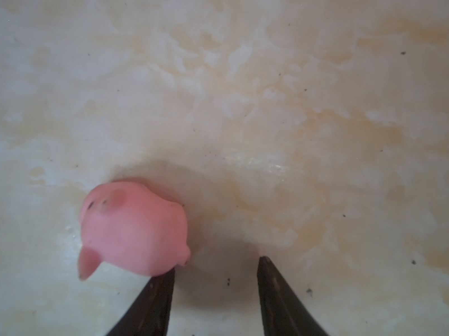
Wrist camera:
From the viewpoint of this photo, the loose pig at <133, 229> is 74 millimetres away.
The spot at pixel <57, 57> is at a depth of 82 millimetres.
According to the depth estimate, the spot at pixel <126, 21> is 84 millimetres from the camera.
